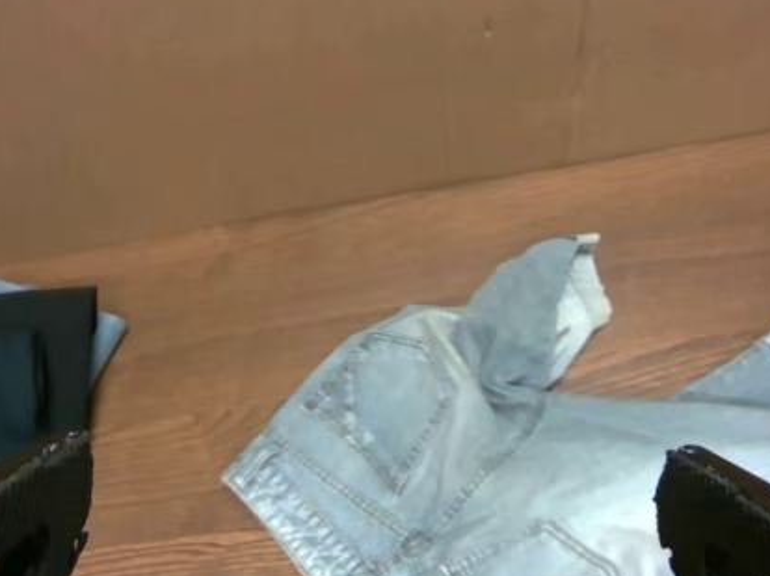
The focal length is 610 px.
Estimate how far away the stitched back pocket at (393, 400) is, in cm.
60.0
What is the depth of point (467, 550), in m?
0.490
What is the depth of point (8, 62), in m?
0.563
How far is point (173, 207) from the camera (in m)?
0.756
